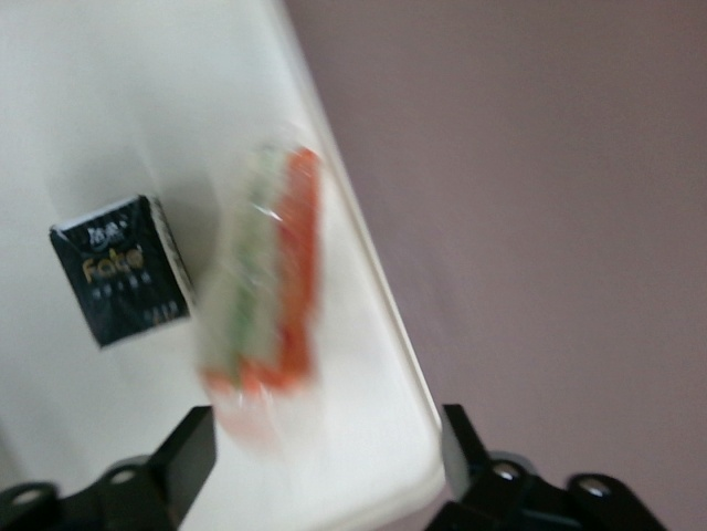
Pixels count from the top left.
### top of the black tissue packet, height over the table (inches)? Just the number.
1.3

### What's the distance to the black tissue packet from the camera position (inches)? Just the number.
9.2

